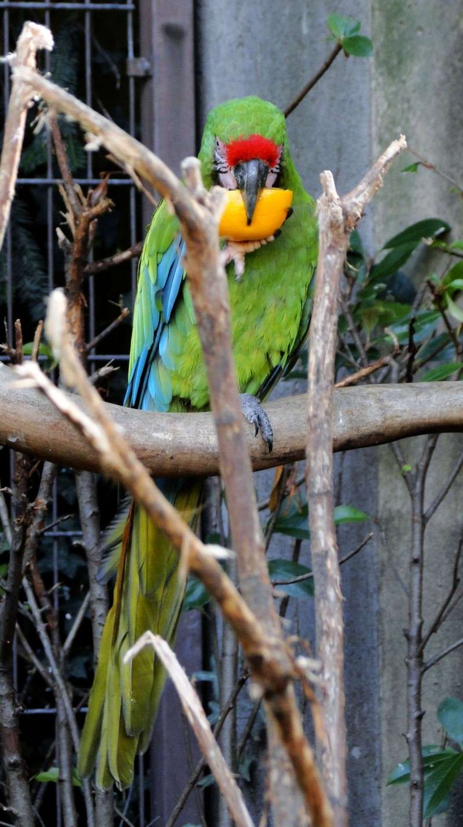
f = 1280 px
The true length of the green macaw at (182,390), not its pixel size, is 0.8 m.
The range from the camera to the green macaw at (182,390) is 1.5 m.
